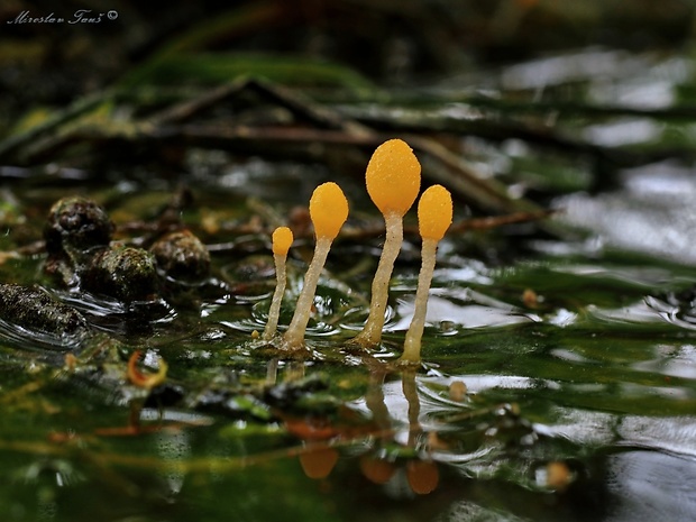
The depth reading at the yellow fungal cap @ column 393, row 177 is 172 mm.
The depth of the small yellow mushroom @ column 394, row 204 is 175 mm.
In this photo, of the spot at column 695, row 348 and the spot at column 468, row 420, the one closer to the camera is the spot at column 468, row 420.
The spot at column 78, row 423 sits 148 mm from the camera.
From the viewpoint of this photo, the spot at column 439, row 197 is 171 mm away.
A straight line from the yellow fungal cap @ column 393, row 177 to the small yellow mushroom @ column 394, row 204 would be 5 mm long.
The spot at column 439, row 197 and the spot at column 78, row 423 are 61 mm apart.
